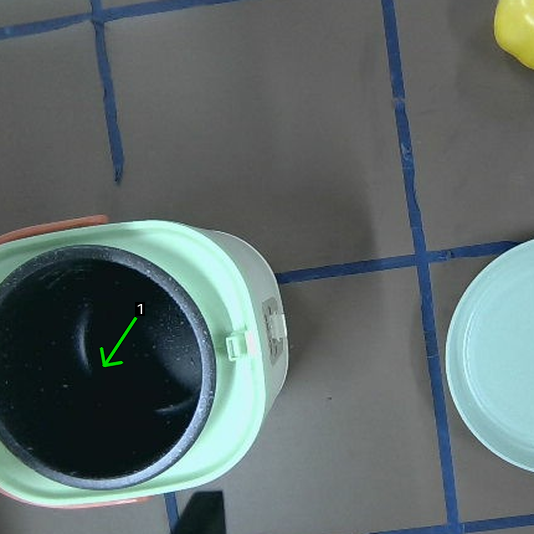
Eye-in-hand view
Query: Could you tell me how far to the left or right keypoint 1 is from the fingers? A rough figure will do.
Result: left 20cm
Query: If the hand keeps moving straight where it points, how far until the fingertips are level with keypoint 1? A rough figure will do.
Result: 28cm
